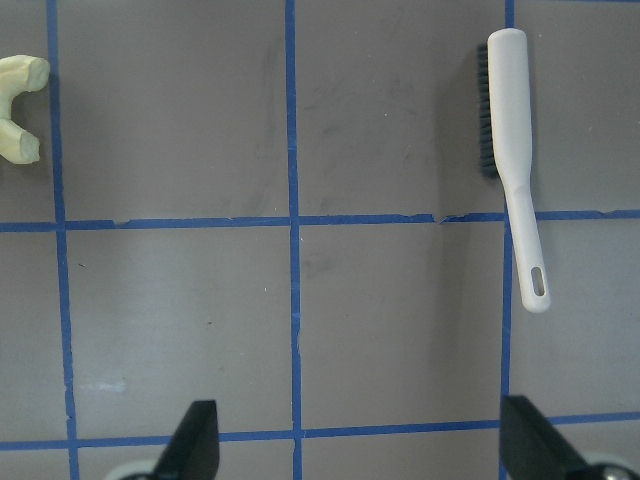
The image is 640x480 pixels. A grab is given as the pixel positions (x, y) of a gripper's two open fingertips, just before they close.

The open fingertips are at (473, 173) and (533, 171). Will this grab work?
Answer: Yes

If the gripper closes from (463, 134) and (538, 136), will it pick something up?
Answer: Yes

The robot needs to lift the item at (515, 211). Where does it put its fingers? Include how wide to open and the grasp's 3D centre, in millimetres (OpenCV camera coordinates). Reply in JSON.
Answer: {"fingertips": [[478, 202], [537, 143]], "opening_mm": 88, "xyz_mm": [196, -72, 487]}

